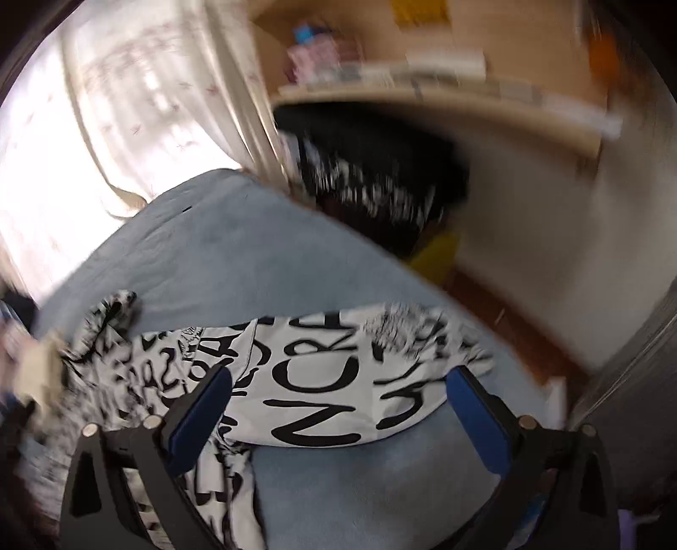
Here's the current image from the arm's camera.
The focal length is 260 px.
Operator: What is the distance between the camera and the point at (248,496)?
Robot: ~8.3 inches
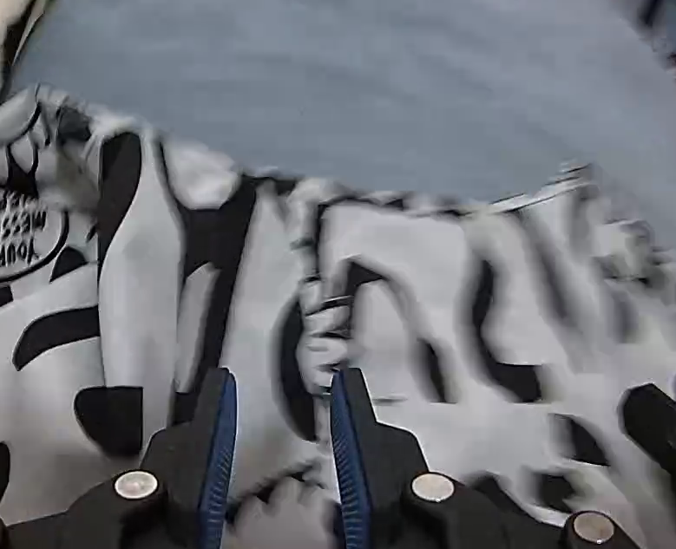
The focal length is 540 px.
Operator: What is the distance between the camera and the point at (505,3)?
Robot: ~20.2 inches
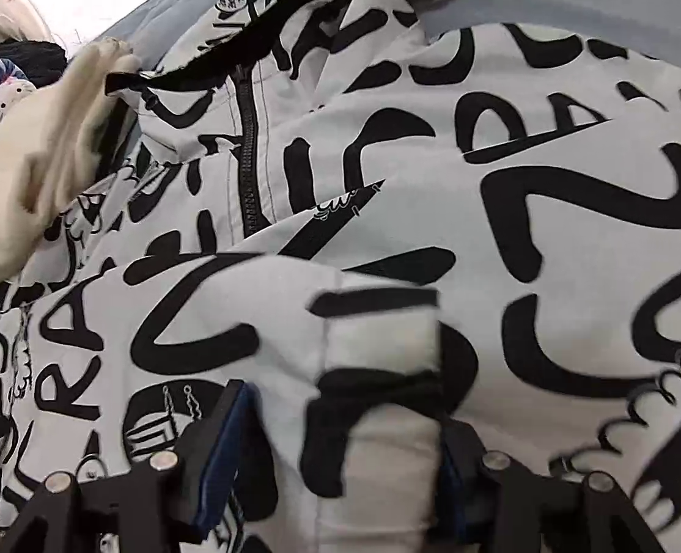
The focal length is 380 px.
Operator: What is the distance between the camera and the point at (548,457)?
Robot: ~4.0 inches
